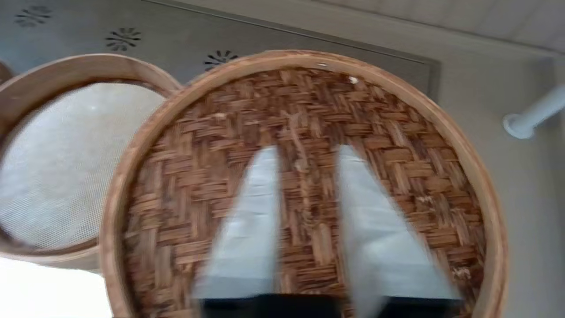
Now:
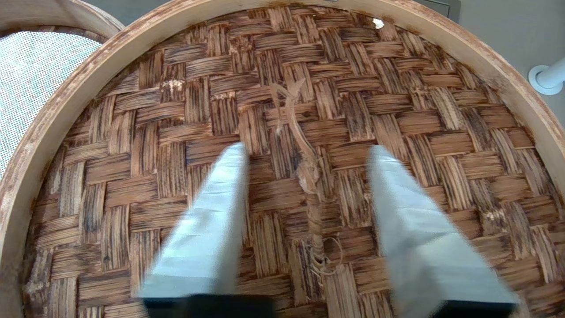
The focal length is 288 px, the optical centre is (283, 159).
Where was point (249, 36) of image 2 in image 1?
[268, 87]
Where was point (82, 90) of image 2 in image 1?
[164, 118]
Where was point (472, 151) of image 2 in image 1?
[412, 160]
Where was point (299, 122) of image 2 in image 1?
[299, 138]
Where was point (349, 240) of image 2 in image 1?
[327, 209]
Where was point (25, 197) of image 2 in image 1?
[127, 180]
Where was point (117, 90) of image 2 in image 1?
[182, 119]
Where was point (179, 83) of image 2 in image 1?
[222, 115]
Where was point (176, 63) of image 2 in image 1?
[221, 103]
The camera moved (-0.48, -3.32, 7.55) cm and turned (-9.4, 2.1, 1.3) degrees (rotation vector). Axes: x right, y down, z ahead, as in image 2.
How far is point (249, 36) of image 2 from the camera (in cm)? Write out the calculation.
Same point in image 1: (268, 87)
Lens distortion: small
With the camera's turn undone = (268, 87) rotated by (9.4, -2.1, -1.3) degrees = (254, 34)
Shift in x = 254 - 249 = 5 px, too small to triangulate
Estimated depth ≈ 16.5 cm
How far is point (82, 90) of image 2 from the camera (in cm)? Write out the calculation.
Same point in image 1: (164, 118)
Lens distortion: small
With the camera's turn undone = (164, 118) rotated by (9.4, -2.1, -1.3) degrees = (145, 70)
Shift in x = 145 - 82 = 63 px
Pixels from centre = 145 - 283 = -138 px
Depth = (focal length * move right - pixels from centre * move ahead) / shift = (288 * (-0.48) - (-138) * 7.55) / 63 = (-138.24 - (-1041.9)) / 63 = 903.66 / 63 = 14.3 cm
